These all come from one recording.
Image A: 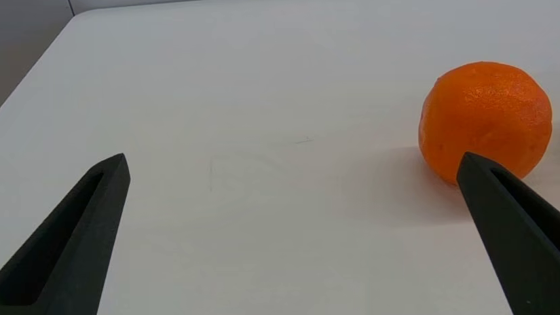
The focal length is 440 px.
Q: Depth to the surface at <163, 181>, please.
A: The estimated depth of the surface at <163, 181> from the camera is 31.0 cm.
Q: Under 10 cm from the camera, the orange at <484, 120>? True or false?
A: false
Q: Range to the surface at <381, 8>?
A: In this image, the depth of the surface at <381, 8> is roughly 53.9 cm.
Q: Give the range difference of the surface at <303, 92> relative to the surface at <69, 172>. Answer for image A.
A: The surface at <303, 92> is farther from the camera than the surface at <69, 172> by 7.2 cm.
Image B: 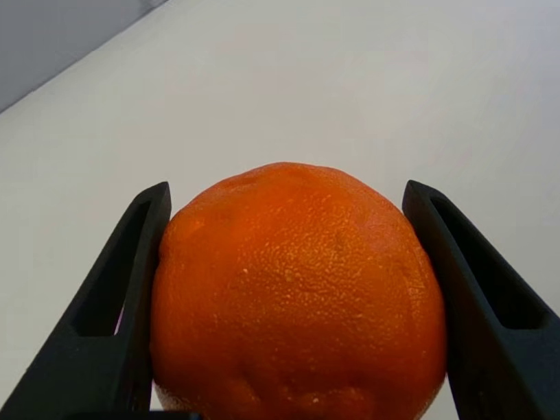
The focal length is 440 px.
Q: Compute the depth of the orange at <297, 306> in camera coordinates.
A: Looking through the camera, the orange at <297, 306> is about 7.7 cm away.
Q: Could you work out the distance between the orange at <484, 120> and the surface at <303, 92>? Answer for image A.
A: distance from the orange at <484, 120> to the surface at <303, 92> is roughly 18.0 cm
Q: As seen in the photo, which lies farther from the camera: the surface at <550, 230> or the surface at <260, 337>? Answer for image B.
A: Checking the surface at <550, 230> against the surface at <260, 337>, the farther from the camera turns out to be the surface at <550, 230>.
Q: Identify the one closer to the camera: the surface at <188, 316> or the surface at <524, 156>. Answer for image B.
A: Between the surface at <524, 156> and the surface at <188, 316>, the nearer to the camera turns out to be the surface at <188, 316>.
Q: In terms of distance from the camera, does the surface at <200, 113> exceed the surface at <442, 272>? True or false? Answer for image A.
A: true
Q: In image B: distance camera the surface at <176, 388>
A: The surface at <176, 388> has a depth from the camera of 8.4 cm.
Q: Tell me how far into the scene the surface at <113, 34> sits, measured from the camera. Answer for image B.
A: The depth of the surface at <113, 34> is 38.0 cm.
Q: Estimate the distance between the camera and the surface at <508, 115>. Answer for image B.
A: In camera coordinates, the surface at <508, 115> has a depth of 42.2 cm.
